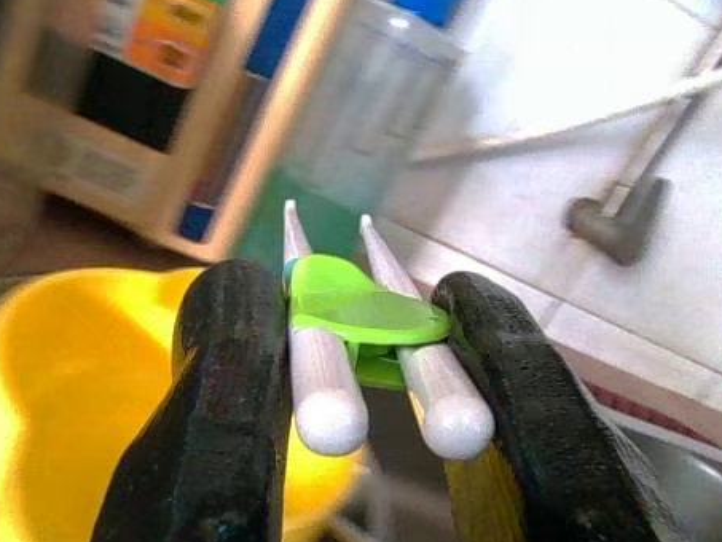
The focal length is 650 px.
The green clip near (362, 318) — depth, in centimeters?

9.0

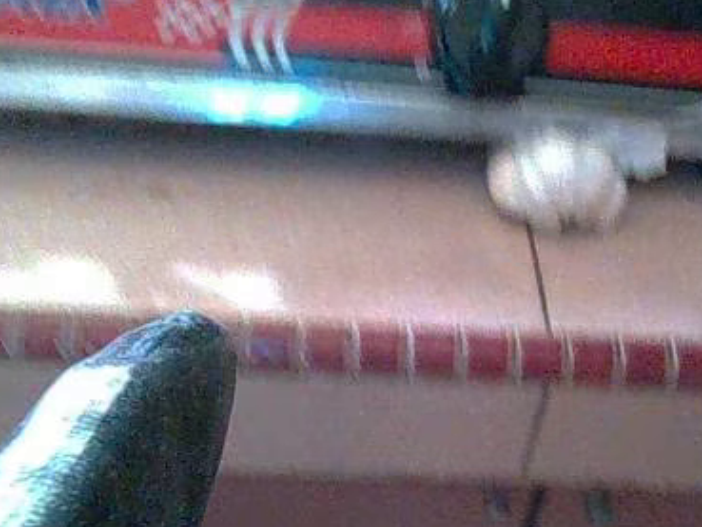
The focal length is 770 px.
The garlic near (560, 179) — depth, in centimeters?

30.8

